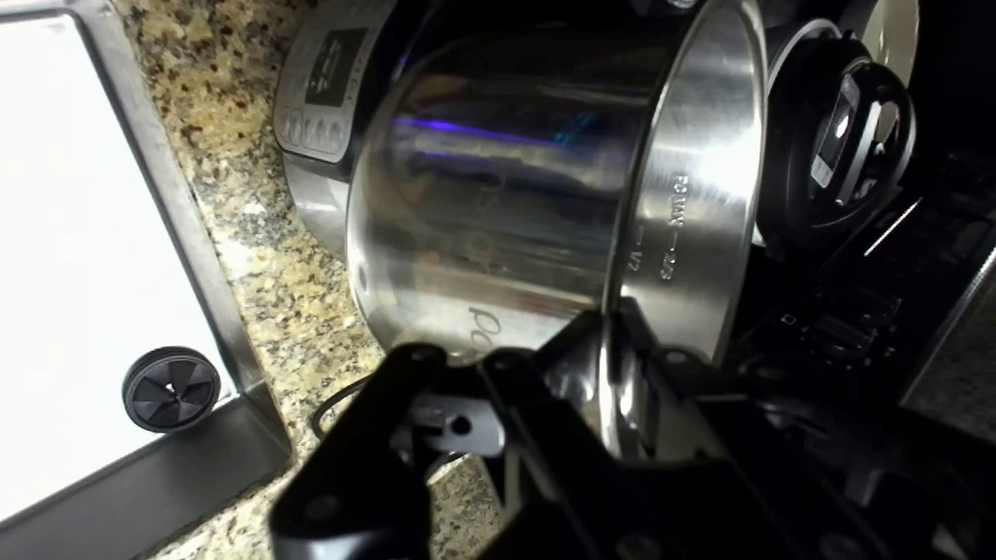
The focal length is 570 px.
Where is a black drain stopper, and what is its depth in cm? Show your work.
Location: (171, 388)
Edge pixels: (162, 349), (180, 430)
Size in pixels = sqrt((180 - 162)^2 + (430 - 349)^2) = 83 px
Actual size ≈ 8.4 cm
Distance from the camera = focal length * actual size / size in pixels = 570 * 8.4 / 83 = 57.7 cm
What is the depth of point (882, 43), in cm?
99.5
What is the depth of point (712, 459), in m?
0.098
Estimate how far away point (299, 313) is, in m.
0.475
